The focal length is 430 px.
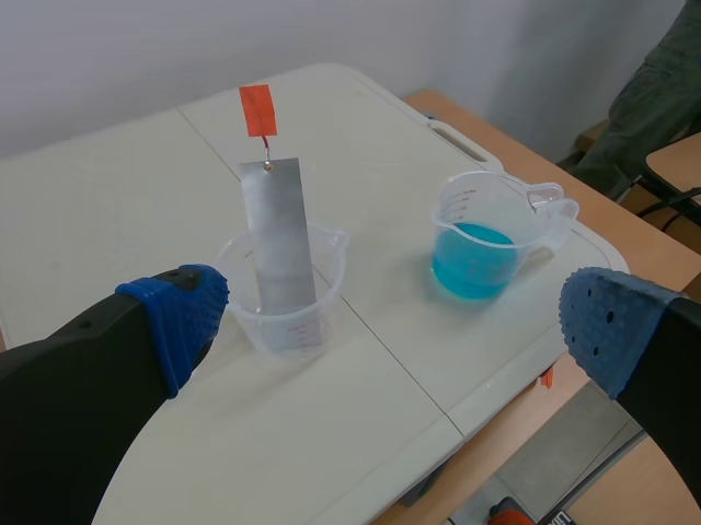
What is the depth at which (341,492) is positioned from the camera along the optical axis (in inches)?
11.60

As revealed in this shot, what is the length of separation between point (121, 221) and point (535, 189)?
0.411 meters

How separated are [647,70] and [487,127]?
451 mm

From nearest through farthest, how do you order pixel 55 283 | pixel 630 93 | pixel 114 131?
pixel 55 283
pixel 114 131
pixel 630 93

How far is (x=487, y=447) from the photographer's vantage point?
0.539 meters

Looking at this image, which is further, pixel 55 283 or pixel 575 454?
pixel 575 454

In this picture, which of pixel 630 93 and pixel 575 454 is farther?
pixel 575 454

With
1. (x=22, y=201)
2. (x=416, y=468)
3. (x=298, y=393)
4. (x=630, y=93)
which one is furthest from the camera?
(x=630, y=93)

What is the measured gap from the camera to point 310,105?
604 mm

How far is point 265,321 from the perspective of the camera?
0.942 feet

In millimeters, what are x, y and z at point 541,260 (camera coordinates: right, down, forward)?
(188, -11, 433)

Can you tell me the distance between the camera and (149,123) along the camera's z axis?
564 mm

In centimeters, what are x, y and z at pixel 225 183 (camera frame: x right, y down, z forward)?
(-14.9, -10.2, 49.5)

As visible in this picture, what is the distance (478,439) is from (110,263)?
0.471 meters

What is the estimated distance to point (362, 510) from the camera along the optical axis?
0.946 feet

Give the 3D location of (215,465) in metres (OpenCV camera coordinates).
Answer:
(-0.099, 0.138, 0.303)

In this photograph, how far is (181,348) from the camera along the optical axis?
9.5 cm

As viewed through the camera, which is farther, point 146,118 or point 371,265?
point 146,118

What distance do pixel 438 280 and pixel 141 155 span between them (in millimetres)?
387

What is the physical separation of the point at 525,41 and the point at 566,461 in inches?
48.72

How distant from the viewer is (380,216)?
1.539 feet

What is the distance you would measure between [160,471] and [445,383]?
0.220m

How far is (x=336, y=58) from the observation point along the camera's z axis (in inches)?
34.19
